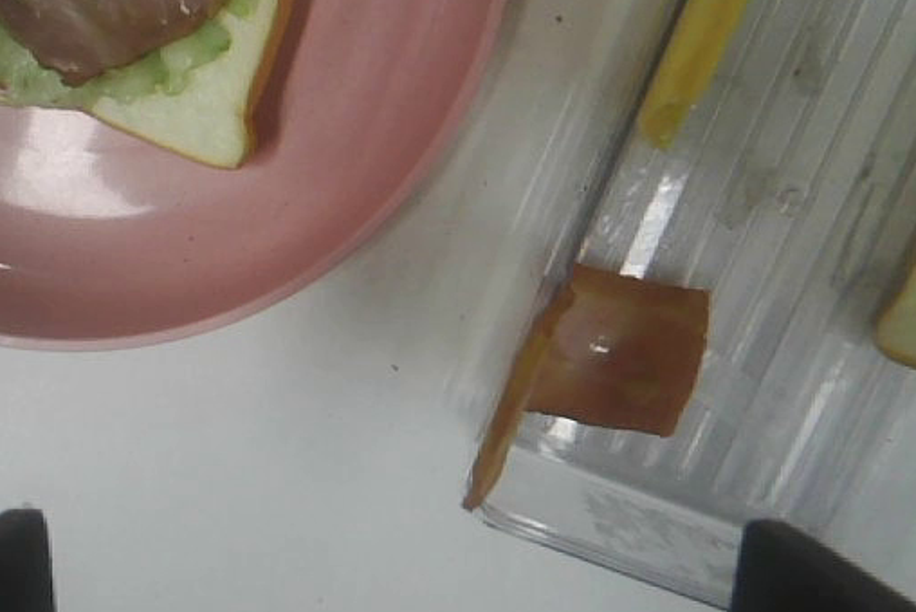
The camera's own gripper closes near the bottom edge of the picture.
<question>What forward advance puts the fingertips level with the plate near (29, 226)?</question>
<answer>About 0.128 m</answer>
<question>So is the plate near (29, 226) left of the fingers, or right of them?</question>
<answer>Left</answer>
